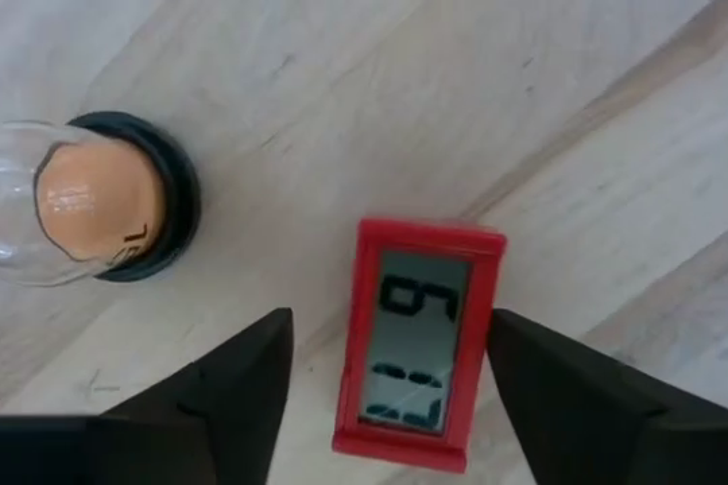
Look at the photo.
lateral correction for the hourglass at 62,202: Left
